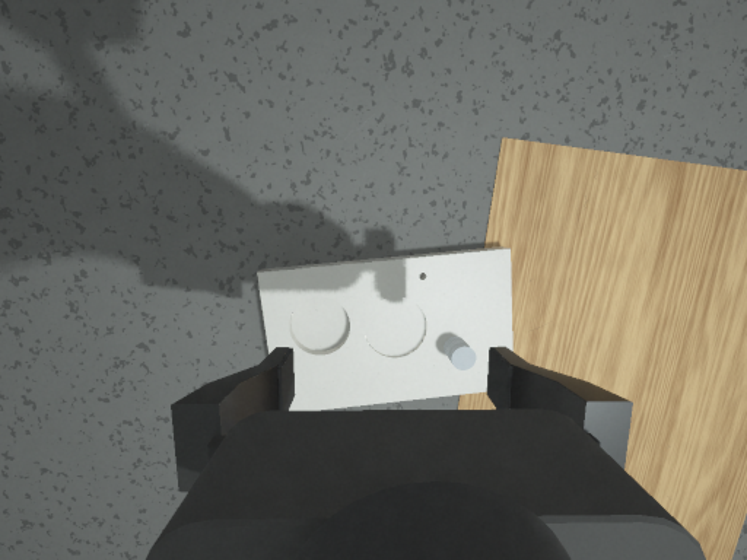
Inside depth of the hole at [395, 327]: 0.4 cm
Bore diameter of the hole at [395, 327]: 4.8 cm
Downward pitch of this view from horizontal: 80°
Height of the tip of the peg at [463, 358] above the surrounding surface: 2.2 cm
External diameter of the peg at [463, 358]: 1.8 cm
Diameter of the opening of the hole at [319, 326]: 4.5 cm
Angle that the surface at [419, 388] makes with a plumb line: 90°
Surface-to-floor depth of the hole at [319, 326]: 0.9 cm
